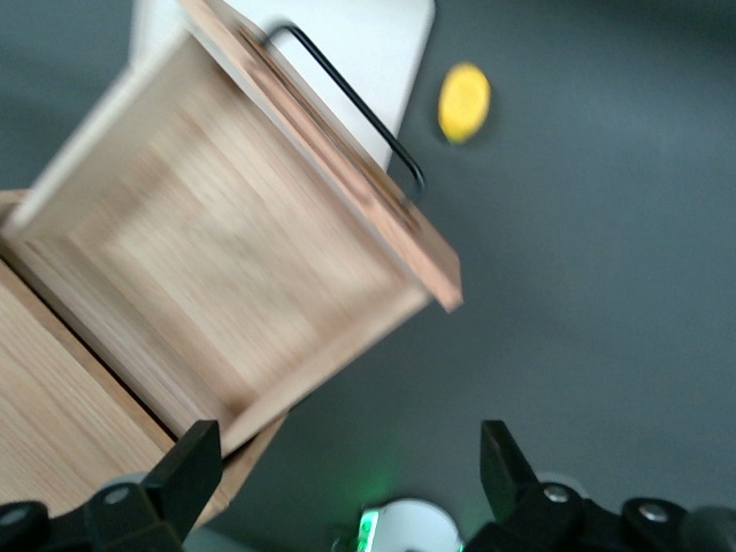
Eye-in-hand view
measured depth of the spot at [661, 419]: 62.5 cm
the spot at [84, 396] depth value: 35.4 cm
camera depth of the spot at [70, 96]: 64.5 cm
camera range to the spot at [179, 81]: 34.1 cm
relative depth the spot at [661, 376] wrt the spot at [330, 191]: 23.8 cm
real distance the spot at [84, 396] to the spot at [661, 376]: 68.3 cm
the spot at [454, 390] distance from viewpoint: 66.8 cm
